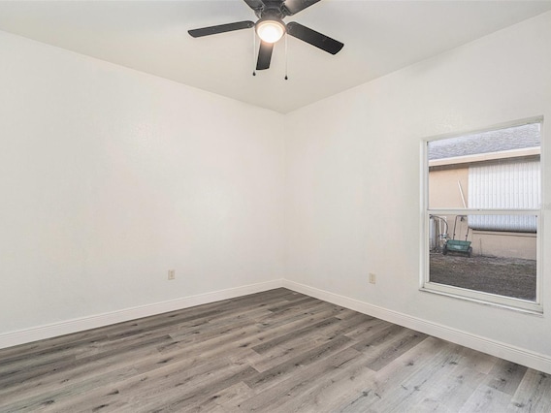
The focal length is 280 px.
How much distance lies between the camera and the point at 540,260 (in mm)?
2329

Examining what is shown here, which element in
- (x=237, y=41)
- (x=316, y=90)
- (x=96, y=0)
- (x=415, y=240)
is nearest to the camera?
(x=96, y=0)

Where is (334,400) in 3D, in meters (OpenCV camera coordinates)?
(0.37, 1.25, 1.82)

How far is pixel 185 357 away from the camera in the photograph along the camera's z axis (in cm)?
228

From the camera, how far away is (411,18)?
7.53ft

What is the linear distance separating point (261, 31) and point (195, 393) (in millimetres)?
2481

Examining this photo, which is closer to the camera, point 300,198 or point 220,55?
point 220,55

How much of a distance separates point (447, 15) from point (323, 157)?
1978mm

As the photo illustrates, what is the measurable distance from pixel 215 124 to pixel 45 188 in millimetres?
2033

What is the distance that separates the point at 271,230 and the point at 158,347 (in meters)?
2.32

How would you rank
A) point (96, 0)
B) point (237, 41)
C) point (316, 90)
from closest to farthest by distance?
1. point (96, 0)
2. point (237, 41)
3. point (316, 90)

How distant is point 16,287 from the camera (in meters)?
2.39

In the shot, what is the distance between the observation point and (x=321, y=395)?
1880 millimetres

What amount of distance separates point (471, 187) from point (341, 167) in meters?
1.41

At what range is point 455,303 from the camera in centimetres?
271

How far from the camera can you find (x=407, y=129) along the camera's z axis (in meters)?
3.08

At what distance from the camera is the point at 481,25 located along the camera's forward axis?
7.87 feet

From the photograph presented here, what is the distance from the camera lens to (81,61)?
2719 mm

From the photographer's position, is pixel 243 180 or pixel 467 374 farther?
pixel 243 180

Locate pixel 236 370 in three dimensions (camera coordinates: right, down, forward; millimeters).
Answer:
(-301, 1243, 2116)

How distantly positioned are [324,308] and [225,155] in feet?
7.80

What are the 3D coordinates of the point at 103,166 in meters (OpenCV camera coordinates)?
(-1.79, -0.42, 2.85)

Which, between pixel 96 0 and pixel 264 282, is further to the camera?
pixel 264 282
